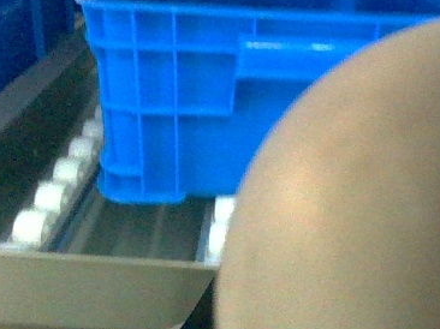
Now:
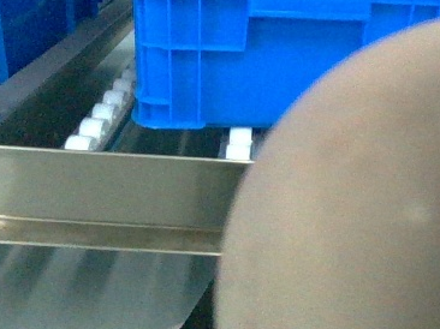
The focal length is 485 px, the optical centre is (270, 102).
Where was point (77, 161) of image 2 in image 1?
[17, 263]
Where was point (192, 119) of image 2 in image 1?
[170, 190]
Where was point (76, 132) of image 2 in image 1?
[30, 203]
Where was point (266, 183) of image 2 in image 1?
on the gripper
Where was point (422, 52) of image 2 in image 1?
on the gripper
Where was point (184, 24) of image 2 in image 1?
[156, 84]
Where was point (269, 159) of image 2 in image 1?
on the gripper
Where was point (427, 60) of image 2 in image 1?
on the gripper
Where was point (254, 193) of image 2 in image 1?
on the gripper
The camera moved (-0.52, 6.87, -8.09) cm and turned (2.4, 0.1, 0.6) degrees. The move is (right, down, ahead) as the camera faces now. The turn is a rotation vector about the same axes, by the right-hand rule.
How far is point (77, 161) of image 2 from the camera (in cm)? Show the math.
Match in image 1: (17, 263)
Lens distortion: small
Corrected for the turn = (17, 263) rotated by (-2.4, -0.1, -0.6) degrees = (14, 289)
Parallax in y = 289 - 161 = 128 px
Pixels from centre = 289 - 102 = 187 px
Depth = (focal length × move down - pixels from centre × move ahead) / parallax = (485 × 6.87 - 187 × (-8.09)) / 128 = (3331.95 - (-1512.83)) / 128 = 4844.78 / 128 = 37.8 cm
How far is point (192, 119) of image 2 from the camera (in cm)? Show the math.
Match in image 1: (170, 190)
Lens distortion: small
Corrected for the turn = (170, 190) rotated by (-2.4, -0.1, -0.6) degrees = (169, 212)
Parallax in y = 212 - 119 = 93 px
Pixels from centre = 212 - 102 = 110 px
Depth = (focal length × move down - pixels from centre × move ahead) / parallax = (485 × 6.87 - 110 × (-8.09)) / 93 = (3331.95 - (-889.9)) / 93 = 4221.85 / 93 = 45.4 cm
